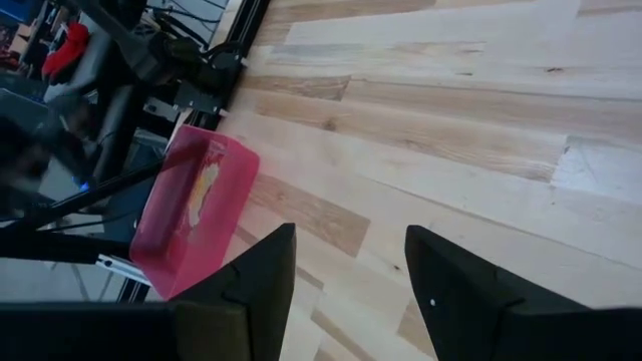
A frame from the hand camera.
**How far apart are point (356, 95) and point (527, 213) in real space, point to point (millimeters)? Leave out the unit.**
247

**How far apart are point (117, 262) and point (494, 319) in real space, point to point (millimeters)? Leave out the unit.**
635

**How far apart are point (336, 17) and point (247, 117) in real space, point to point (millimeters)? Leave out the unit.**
224

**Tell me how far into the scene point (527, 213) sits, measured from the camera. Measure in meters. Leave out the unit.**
0.274

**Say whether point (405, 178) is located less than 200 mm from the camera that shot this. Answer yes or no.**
no

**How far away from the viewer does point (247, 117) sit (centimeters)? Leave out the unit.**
58.4

